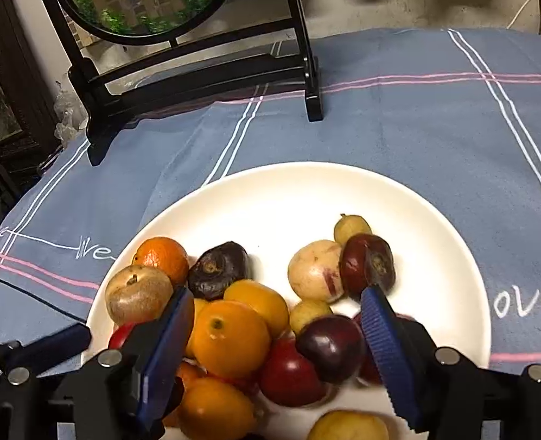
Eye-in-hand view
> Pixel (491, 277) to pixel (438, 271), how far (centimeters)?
4.2 cm or so.
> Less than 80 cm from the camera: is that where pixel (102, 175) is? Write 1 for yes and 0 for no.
1
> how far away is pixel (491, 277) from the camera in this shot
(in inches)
I'd estimate 7.0 in.
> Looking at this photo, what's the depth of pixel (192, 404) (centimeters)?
It's about 13.5 cm away.
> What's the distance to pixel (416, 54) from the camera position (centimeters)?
It's roughly 39.0 cm from the lens.
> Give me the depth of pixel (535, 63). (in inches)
Close to 12.0 in.
